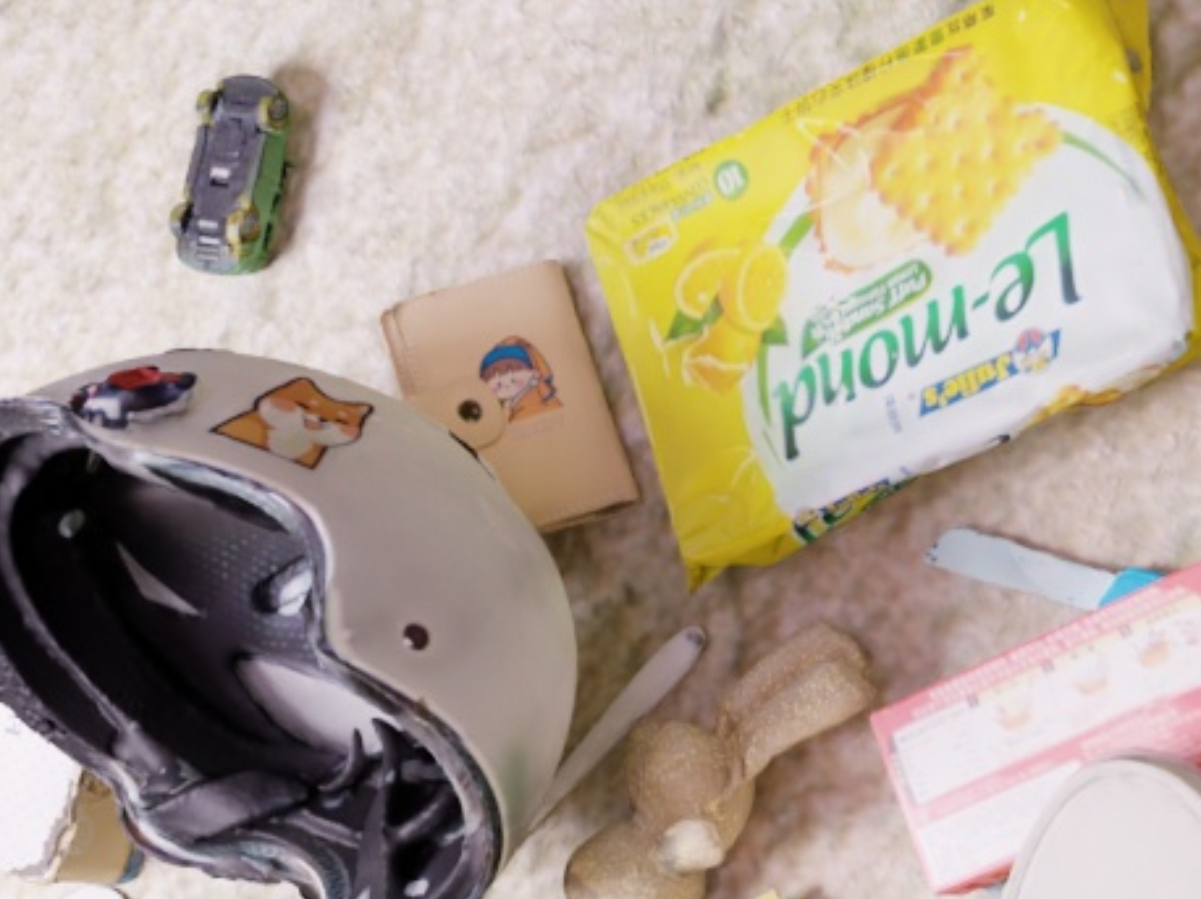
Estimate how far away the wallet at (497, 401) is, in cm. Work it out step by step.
Endpoints: (468, 282), (551, 531)
Real span ≈ 11.0 cm
Span in pixels = √((551 − 468)² + (531 − 282)²) = 262 px
Focal length ≈ 2410 px
Distance = focal length × real span / span in pixels = 2410 × 11.0 / 262 = 101.2 cm
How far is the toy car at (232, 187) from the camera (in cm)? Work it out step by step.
Endpoints: (259, 75), (217, 274)
Real span ≈ 9.2 cm
Span in pixels = √((259 − 217)² + (274 − 75)²) = 203 px
Distance = focal length × real span / span in pixels = 2410 × 9.2 / 203 = 109.2 cm
